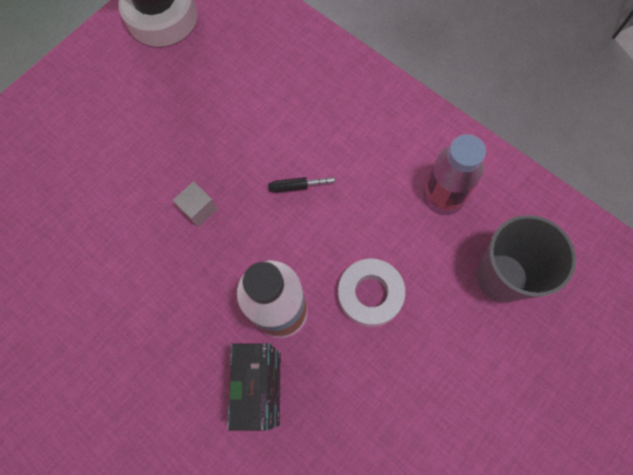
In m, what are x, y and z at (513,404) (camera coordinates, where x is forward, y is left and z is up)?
(0.478, -0.182, -0.154)

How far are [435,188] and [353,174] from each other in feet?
0.320

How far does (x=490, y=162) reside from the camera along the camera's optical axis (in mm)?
553

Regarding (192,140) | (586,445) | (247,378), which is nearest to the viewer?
(247,378)

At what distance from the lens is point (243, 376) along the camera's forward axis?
1.341 ft

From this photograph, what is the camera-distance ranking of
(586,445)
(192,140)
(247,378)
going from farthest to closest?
(192,140), (586,445), (247,378)

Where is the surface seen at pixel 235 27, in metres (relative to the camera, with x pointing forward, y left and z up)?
(0.618, 0.096, 0.251)

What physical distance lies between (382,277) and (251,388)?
0.551 feet

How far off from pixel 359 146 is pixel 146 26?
10.84 inches

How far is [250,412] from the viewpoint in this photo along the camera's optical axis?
1.314 feet

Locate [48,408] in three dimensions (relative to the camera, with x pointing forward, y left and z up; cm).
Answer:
(49.3, 25.5, -16.2)

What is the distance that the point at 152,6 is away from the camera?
0.573m

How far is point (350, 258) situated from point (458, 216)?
12.1 centimetres

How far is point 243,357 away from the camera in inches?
16.27

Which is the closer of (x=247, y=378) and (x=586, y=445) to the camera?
(x=247, y=378)

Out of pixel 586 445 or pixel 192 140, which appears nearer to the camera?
pixel 586 445

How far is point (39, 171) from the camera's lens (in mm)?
570

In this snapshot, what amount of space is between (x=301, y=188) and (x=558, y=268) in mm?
257

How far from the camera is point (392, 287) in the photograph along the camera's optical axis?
496mm

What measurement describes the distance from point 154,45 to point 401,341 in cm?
43.8

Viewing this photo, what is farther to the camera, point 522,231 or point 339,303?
point 339,303

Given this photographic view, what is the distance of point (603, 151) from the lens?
1.354 metres

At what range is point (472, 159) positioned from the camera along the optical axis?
0.442 m
